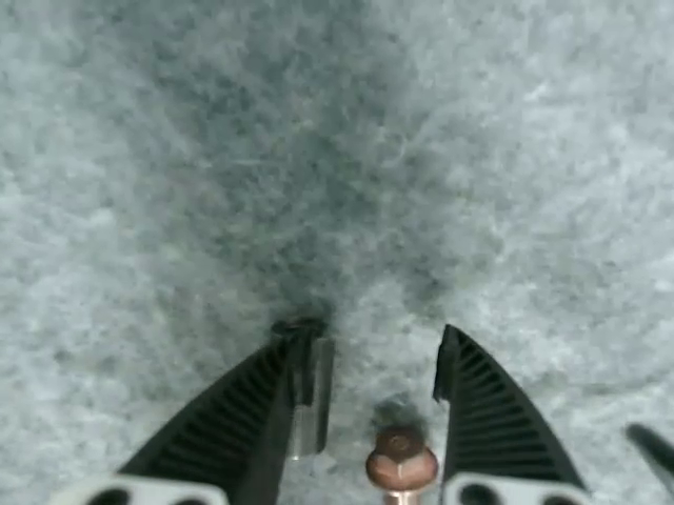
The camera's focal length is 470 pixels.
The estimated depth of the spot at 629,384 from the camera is 13.1 cm.
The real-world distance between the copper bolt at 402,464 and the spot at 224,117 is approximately 9.9 cm.
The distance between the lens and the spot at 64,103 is 11.4 cm.
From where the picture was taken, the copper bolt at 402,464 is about 12.5 cm away.
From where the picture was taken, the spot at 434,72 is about 11.2 cm away.
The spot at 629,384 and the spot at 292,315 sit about 9.4 cm from each other.
